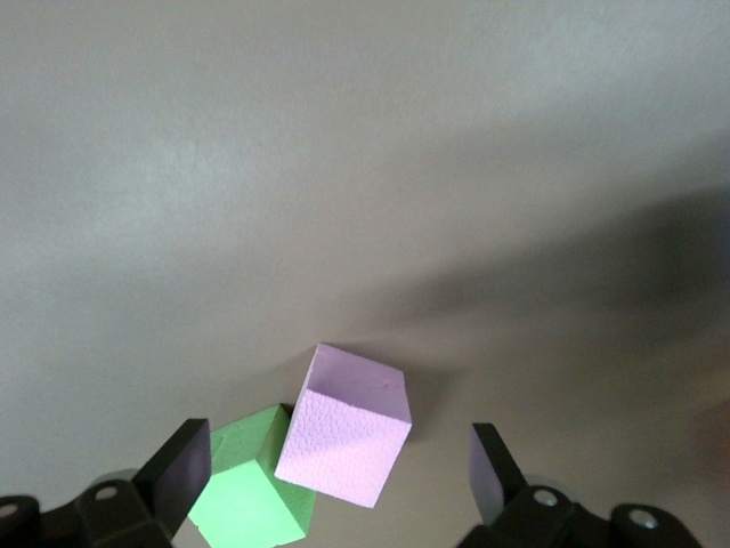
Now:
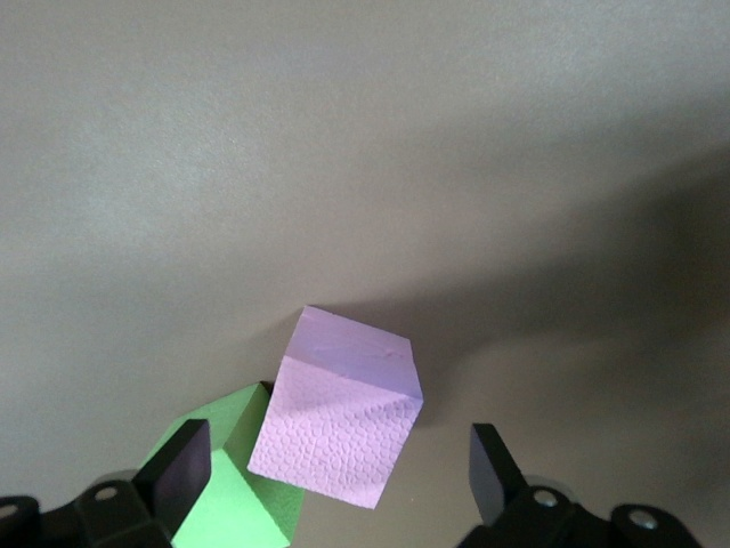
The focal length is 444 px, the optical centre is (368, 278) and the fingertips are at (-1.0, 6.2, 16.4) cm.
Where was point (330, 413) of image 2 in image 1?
[339, 433]
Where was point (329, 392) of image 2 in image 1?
[338, 416]
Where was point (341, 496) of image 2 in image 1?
[347, 497]
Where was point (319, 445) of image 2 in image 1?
[331, 458]
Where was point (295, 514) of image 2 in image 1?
[309, 512]
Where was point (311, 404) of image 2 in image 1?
[325, 426]
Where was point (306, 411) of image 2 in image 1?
[321, 431]
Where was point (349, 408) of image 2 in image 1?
[355, 429]
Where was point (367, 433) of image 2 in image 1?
[369, 448]
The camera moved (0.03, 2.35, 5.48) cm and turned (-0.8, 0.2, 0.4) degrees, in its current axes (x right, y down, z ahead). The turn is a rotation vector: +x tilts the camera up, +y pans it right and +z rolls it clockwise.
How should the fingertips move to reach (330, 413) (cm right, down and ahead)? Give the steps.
Same point in image 1: (339, 433)
Lens distortion: small
Corrected for the turn = (339, 433) rotated by (0.8, -0.2, -0.4) degrees = (339, 426)
Parallax in y = 426 − 413 = 13 px
Pixels from centre = 426 − 278 = 148 px
Depth = (focal length × move down − pixels from centre × move ahead) ÷ parallax = (444 × 2.35 − 148 × 5.48) ÷ 13 = (1043.4 − 811.04) ÷ 13 = 232.36 ÷ 13 = 17.9 cm
Right of the camera = (x − centre x) × depth ÷ focal length = (330 − 368) × 17.9 ÷ 444 = -1.5 cm
Down from the camera = (y − centre y) × depth ÷ focal length = (413 − 278) × 17.9 ÷ 444 = 5.4 cm
Offset = (right, down, depth) − fingertips = (-1.5, 5.4, 17.9) − (-1.0, 6.2, 16.4) = (-0.5, -0.8, 1.5) cm
Is that point where the fingertips would close? maybe
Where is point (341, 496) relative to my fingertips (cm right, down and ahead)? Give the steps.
Same point in image 1: (347, 497)
Lens distortion: small
Corrected for the turn = (347, 497) rotated by (0.8, -0.2, -0.4) degrees = (347, 490)
Parallax in x = 347 − 341 = 6 px, too small to triangulate
Depth by eye ≈ 19.2 cm
Right of the camera = (x − centre x) × depth ÷ focal length = (341 − 368) × 19.2 ÷ 444 = -1.2 cm
Down from the camera = (y − centre y) × depth ÷ focal length = (496 − 278) × 19.2 ÷ 444 = 9.4 cm
Offset = (right, down, depth) − fingertips = (-1.2, 9.4, 19.2) − (-1.0, 6.2, 16.4) = (-0.2, 3.2, 2.8) cm
Is that point where the fingertips would close? no
